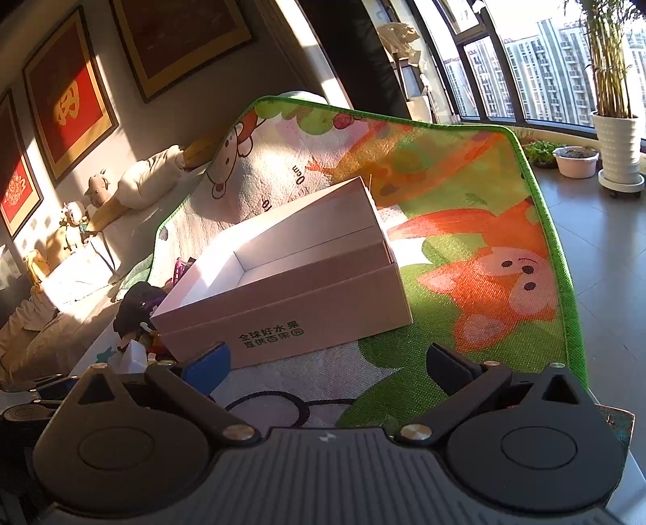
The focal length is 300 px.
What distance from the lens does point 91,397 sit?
0.202 ft

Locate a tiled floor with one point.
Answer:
[606, 250]

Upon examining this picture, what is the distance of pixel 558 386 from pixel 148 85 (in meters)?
1.865

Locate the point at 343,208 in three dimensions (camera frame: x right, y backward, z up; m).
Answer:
(0.019, -0.363, 0.078)

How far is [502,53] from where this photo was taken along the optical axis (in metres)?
1.765

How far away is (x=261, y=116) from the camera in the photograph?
2.157 feet

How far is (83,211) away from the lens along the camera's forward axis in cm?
136.4

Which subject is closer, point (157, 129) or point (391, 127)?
point (391, 127)

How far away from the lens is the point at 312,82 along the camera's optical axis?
2.931 ft

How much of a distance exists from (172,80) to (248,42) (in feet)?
1.484

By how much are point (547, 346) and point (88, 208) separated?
6.793 ft

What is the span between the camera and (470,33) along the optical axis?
1958 mm

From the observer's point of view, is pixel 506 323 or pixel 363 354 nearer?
pixel 506 323

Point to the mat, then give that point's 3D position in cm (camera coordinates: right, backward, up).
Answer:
(485,283), at (12.1, -20.9, -0.8)

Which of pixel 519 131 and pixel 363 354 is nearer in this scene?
pixel 363 354

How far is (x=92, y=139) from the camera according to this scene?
1.274 meters

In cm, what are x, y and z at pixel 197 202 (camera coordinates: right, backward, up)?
(-39.2, -82.8, 21.1)

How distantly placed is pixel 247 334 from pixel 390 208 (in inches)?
11.48

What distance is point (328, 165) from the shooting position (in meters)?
0.604
